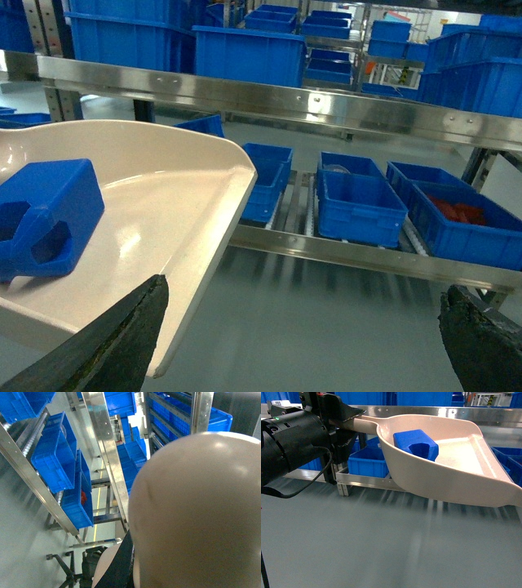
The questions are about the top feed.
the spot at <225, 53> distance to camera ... 1.06 metres
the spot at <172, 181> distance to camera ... 0.31 metres
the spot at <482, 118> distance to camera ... 0.99 metres
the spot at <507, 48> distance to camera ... 1.25 metres
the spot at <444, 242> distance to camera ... 1.25 metres
